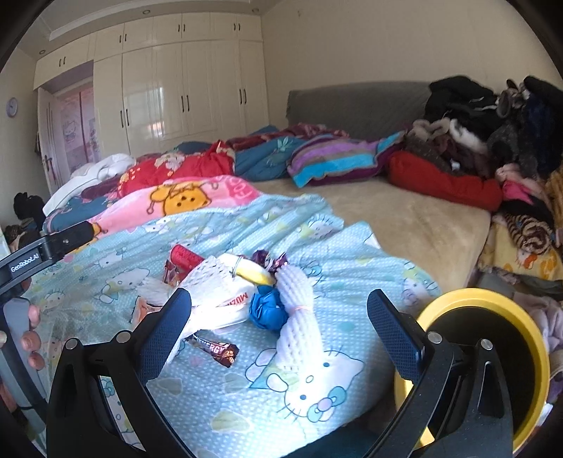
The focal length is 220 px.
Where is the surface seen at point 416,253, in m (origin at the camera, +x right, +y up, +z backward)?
(0.273, -0.045, -0.371)

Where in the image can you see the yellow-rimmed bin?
(524, 361)

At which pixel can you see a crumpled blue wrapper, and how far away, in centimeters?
(269, 310), 23.7 centimeters

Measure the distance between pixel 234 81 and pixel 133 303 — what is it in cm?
303.3

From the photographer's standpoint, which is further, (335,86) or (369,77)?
(335,86)

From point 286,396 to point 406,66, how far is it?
1.98 metres

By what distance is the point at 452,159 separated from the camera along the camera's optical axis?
0.65 m

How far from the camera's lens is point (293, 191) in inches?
30.43

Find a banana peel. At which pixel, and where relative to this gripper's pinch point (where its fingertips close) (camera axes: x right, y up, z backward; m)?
(255, 275), offset (-0.035, -0.026, -0.173)

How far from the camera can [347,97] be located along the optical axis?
58.99 inches

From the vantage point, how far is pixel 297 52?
1.93m

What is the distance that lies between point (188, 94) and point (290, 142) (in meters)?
2.12

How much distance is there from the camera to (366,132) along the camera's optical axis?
143.0cm

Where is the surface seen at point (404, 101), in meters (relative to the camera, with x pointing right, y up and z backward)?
(0.860, 0.894, -1.111)

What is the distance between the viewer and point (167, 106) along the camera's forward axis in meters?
2.08

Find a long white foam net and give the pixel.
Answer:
(299,317)

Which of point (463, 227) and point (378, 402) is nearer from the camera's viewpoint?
point (378, 402)

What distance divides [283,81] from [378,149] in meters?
2.24

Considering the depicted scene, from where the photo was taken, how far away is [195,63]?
2.00m

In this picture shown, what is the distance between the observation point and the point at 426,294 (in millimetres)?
278

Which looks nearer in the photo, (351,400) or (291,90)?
(351,400)

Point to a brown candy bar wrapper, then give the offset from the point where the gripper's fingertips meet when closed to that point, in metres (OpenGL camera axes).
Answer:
(214, 348), offset (-0.077, -0.101, -0.089)
